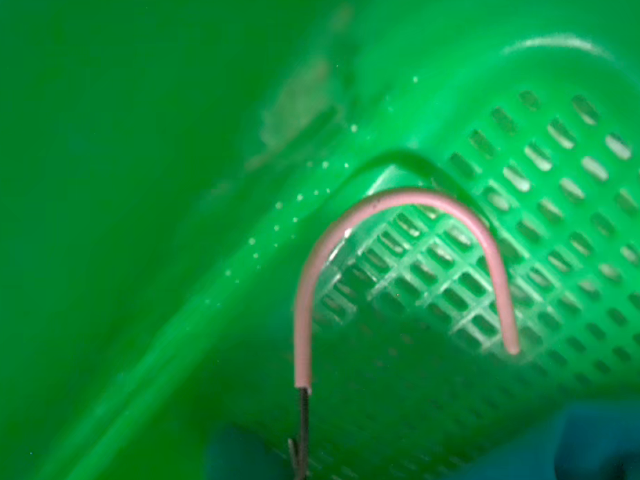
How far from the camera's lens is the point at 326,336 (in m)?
0.142

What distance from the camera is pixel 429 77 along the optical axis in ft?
0.323

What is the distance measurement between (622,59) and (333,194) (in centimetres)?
6.8

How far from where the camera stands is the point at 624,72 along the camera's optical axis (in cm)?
9.2

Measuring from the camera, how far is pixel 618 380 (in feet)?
0.444

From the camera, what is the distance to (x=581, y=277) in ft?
0.389

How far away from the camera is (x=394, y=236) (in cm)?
11.9

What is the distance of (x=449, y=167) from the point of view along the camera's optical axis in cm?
10.7

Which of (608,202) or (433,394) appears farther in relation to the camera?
(433,394)

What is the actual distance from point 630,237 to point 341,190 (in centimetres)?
7.5

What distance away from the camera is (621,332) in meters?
0.126

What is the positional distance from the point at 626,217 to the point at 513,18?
55 mm

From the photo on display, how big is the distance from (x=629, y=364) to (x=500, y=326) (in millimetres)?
45

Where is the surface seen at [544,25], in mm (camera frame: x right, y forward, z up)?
(45, 90, 40)

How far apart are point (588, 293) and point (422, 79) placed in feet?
0.243

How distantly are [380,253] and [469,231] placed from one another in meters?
0.024

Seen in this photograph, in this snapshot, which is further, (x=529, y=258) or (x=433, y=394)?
(x=433, y=394)

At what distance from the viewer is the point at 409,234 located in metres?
0.118

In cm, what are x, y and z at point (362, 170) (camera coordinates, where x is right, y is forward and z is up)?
(1.1, 11.1, 1.5)

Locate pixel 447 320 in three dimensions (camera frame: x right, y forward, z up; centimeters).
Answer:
(3.8, 13.2, -2.2)
